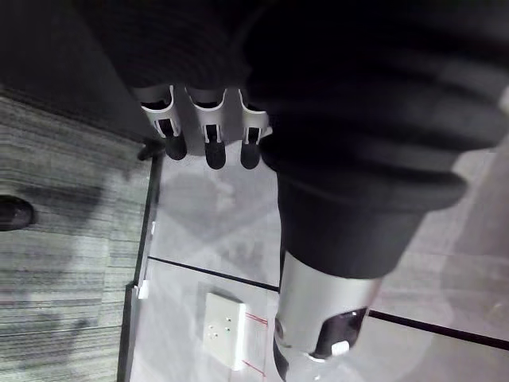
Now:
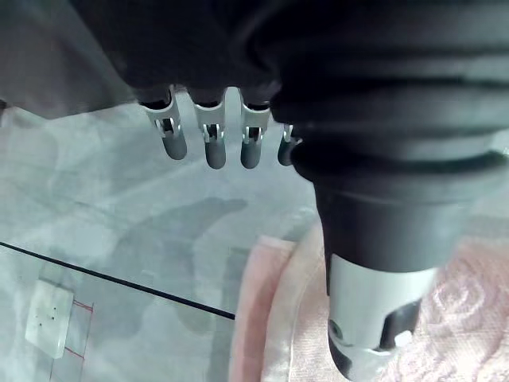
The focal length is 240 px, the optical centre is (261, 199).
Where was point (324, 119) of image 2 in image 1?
on the gripper
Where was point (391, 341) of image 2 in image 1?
on the gripper
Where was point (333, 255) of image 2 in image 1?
on the gripper
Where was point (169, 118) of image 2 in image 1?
on the gripper
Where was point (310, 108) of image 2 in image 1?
on the gripper
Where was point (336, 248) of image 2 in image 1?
on the gripper
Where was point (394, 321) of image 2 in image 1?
on the gripper
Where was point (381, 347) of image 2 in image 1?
on the gripper
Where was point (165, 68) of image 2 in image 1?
on the gripper
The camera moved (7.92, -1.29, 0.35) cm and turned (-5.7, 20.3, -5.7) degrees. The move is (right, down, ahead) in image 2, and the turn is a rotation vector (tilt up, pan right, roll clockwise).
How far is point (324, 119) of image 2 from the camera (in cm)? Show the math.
Match in image 1: it moves with the camera, so can't triangulate
Estimated depth: about 5.2 cm
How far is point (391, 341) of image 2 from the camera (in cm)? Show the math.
Match in image 1: it moves with the camera, so can't triangulate
Estimated depth: about 7.5 cm
